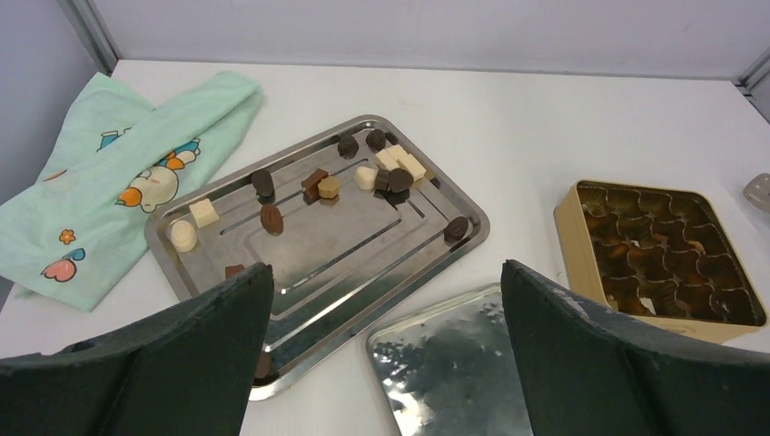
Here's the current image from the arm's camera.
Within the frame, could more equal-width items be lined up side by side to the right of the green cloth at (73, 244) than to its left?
Yes.
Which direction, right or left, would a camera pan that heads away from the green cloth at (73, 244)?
Right.
